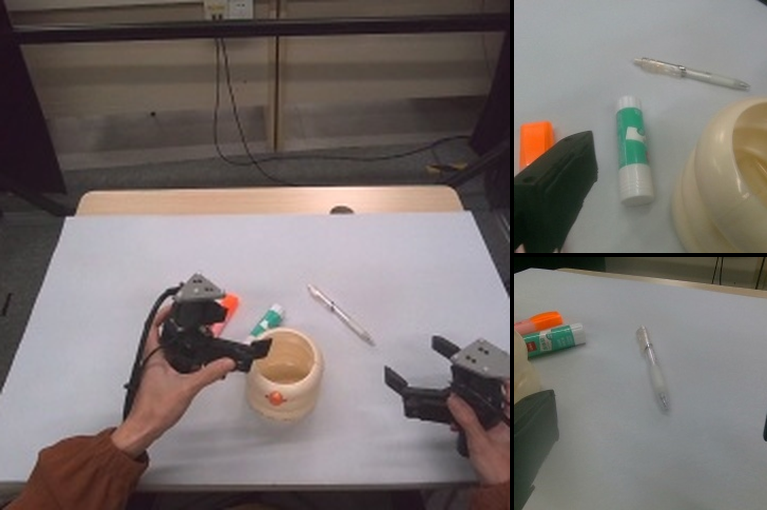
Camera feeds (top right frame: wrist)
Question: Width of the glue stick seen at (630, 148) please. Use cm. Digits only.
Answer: 2.3

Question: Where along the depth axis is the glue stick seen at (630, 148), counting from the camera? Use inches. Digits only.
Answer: 7.3

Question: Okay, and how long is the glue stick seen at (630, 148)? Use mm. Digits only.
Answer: 98

